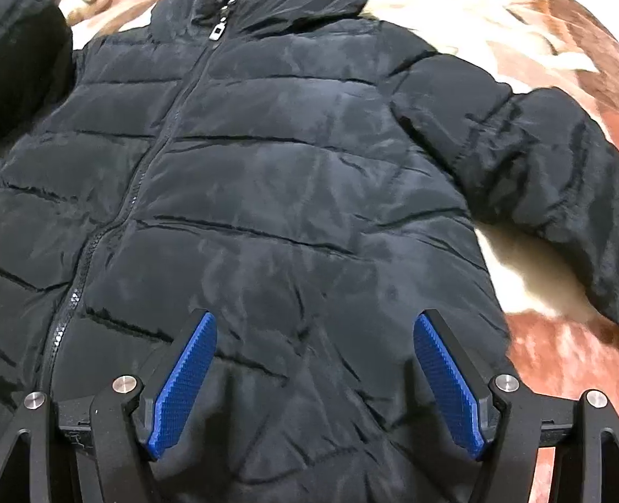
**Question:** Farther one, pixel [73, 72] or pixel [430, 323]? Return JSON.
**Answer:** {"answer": "pixel [73, 72]"}

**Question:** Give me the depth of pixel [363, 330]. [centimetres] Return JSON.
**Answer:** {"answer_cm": 16.1}

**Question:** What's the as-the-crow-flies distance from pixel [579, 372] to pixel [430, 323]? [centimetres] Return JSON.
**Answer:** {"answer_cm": 17.4}

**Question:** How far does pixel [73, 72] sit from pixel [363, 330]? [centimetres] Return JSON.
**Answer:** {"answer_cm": 41.2}

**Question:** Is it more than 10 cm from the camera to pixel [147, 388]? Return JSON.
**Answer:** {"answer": false}

